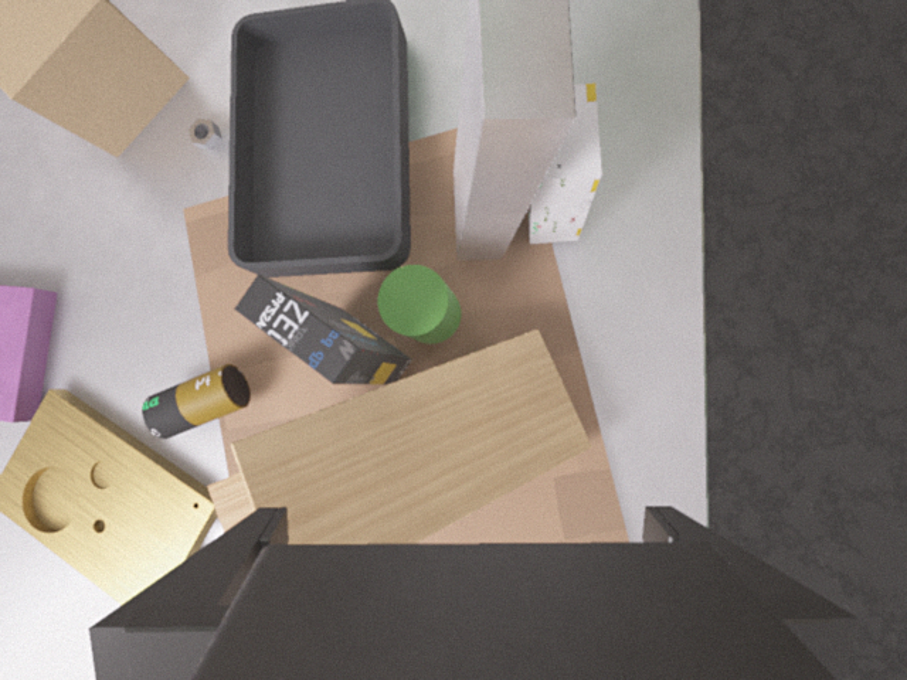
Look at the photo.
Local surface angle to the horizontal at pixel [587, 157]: 0 deg
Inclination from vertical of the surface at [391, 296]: 90 deg
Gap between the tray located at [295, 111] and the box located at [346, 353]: 1.0 inches
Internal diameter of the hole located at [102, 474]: 0.8 inches
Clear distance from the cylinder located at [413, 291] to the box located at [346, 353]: 0.5 inches
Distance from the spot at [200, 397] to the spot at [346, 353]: 6.1 inches
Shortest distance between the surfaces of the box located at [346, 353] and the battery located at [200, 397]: 2.6 inches
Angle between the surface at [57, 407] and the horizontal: 1 deg
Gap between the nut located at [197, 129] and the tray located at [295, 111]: 1.0 inches
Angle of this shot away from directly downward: 10 deg
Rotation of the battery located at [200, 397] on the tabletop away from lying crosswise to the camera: 21 deg
